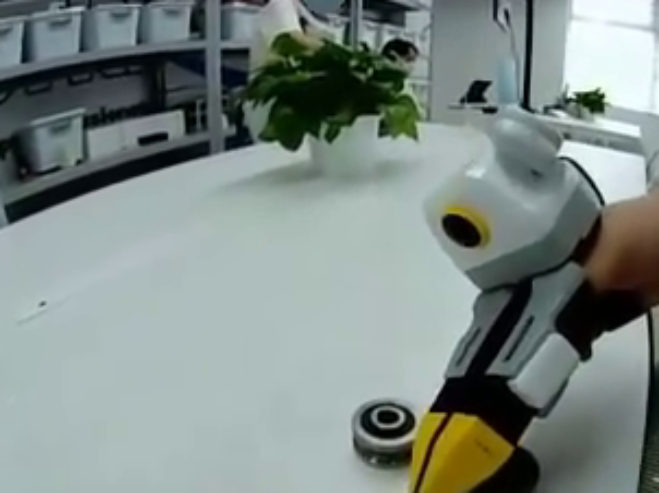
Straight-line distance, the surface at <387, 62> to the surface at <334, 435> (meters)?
approx. 0.783 meters
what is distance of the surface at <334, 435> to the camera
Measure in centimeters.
approx. 26.2 centimeters
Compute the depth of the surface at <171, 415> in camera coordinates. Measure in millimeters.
approx. 290 millimeters
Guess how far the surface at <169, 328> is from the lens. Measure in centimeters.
approx. 40.4 centimeters
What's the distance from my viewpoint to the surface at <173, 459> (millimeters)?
approx. 251 millimeters
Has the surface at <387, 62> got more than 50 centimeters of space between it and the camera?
yes
